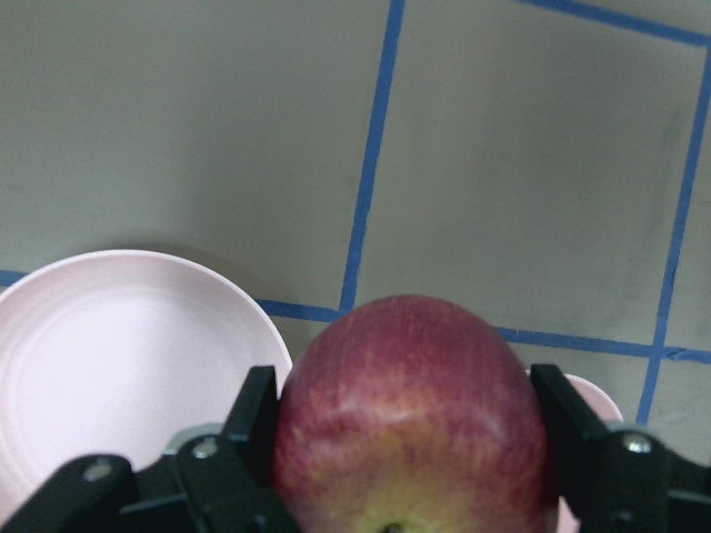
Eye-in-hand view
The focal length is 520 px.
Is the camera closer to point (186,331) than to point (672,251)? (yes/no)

Yes

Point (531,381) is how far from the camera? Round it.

14 centimeters

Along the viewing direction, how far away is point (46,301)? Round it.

31 centimeters

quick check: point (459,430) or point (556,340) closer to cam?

Point (459,430)

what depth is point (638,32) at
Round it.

37 centimeters

